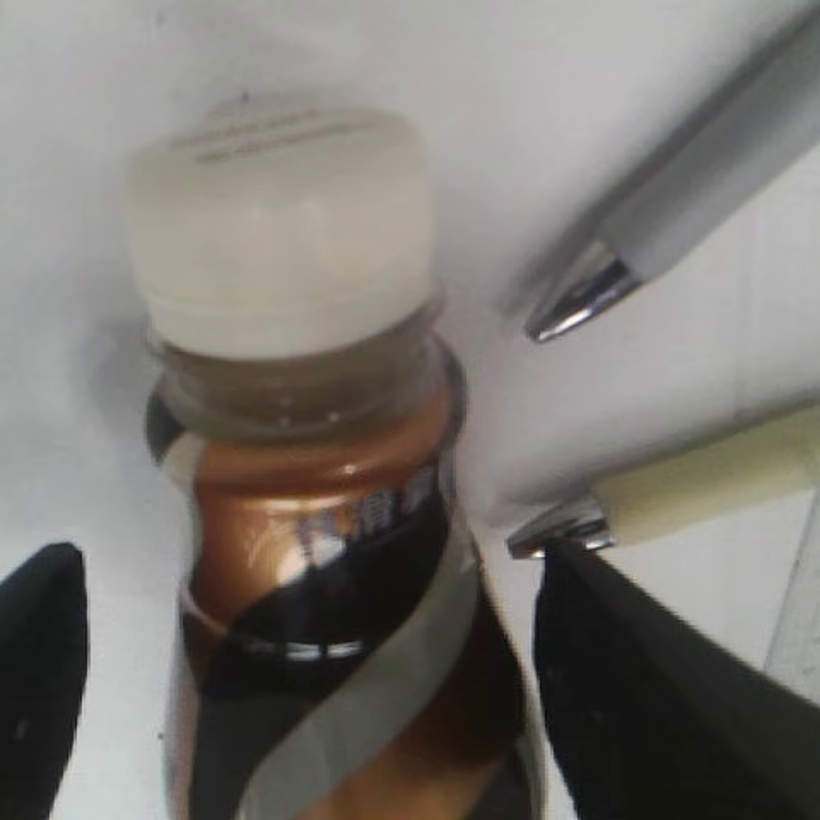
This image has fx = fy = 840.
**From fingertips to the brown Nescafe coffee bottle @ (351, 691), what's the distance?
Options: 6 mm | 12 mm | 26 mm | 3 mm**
26 mm

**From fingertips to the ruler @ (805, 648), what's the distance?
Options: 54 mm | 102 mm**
102 mm

